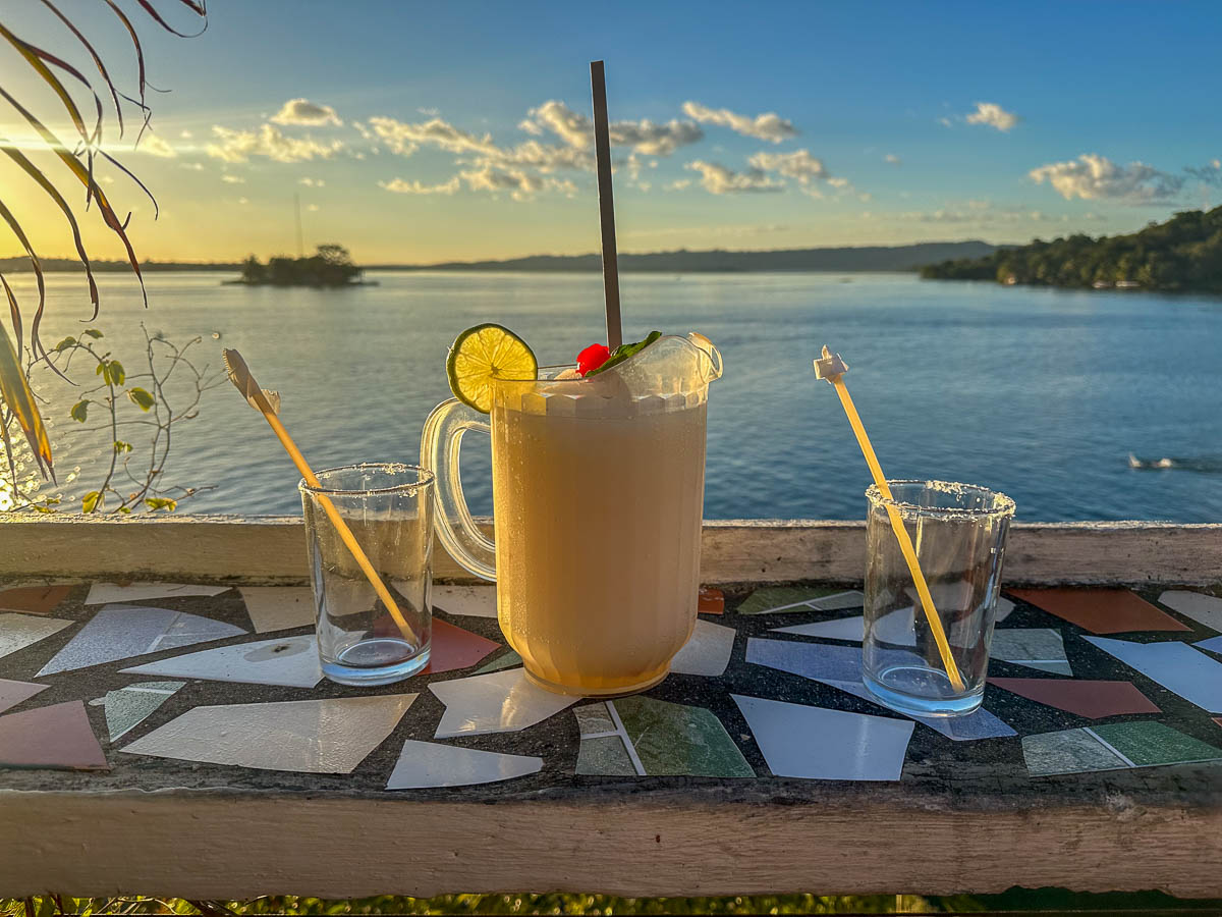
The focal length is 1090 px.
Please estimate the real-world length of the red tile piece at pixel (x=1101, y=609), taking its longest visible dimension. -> 0.128 meters
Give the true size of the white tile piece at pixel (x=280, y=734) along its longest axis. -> 0.149 meters
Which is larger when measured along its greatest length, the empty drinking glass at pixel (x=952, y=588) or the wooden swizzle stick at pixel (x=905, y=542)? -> The wooden swizzle stick
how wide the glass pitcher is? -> 0.176 meters
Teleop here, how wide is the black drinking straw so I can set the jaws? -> 0.007 meters
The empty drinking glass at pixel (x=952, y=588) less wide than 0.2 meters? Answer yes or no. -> Yes
